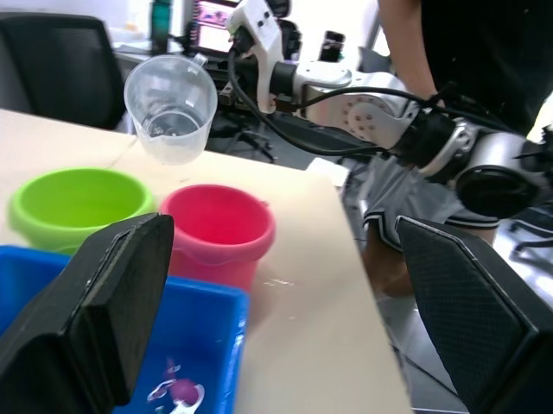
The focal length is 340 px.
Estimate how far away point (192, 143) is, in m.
0.374
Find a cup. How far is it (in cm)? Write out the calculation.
Pixel: (170, 105)
Edge pixels: (154, 57), (195, 158)
Apparent size = √((195 − 154)² + (158 − 57)²) = 109 px
Real size ≈ 11.6 cm
Depth = focal length × real size / apparent size = 340 × 11.6 / 109 = 36.2 cm
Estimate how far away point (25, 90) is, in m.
0.873
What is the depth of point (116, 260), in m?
0.066
